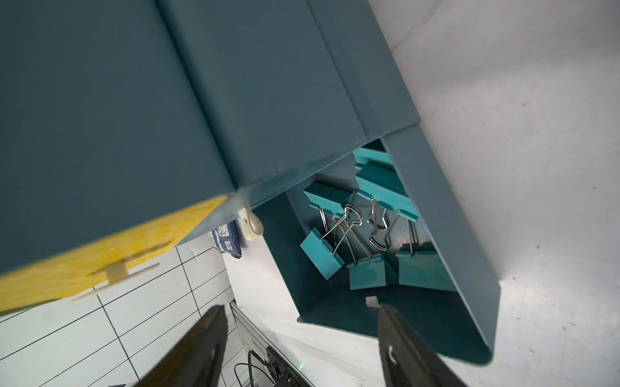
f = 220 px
What's the lateral misalignment of the teal binder clip near x=423, y=272 relative to the jaws (inches)?
3.8 inches to the right to line up with the teal binder clip near x=423, y=272.
What advance is still needed to bring the fingertips level with the teal binder clip near x=423, y=272 (inches)?
2.8 inches more.
